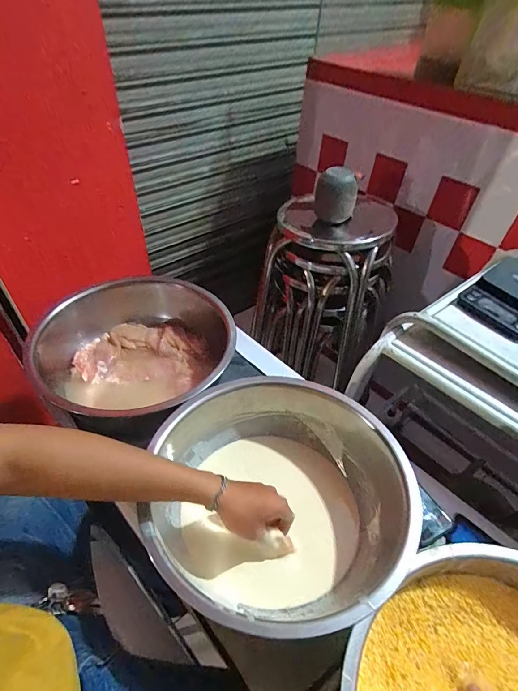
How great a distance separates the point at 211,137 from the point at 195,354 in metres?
0.440

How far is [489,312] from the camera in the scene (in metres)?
0.650

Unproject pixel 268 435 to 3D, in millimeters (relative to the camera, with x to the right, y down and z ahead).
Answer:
(16, 175, 642)

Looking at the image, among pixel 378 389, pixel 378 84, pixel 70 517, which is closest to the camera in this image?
pixel 70 517

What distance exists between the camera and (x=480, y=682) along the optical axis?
0.350 meters

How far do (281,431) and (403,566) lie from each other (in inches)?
11.86

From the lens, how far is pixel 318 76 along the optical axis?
114.1 centimetres

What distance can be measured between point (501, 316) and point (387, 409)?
670 mm

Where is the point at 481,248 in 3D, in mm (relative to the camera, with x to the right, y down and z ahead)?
(551, -221, 979)

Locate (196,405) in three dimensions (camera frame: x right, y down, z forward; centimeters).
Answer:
(-9.9, 10.2, 55.0)

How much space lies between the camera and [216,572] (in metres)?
0.449

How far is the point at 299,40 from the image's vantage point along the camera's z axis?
1328mm

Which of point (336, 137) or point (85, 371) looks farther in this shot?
point (336, 137)

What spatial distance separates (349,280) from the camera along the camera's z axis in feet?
2.957

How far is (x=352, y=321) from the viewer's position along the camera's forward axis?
95.1cm

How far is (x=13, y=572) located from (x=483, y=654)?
1.975ft

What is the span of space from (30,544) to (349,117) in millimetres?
1249

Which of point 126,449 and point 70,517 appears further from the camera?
point 70,517

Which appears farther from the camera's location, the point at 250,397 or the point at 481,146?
the point at 481,146

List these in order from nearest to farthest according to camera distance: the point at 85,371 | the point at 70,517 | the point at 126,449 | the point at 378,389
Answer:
the point at 126,449
the point at 70,517
the point at 85,371
the point at 378,389

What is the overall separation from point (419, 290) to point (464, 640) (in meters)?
0.920

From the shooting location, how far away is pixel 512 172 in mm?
884

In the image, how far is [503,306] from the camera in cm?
66.2
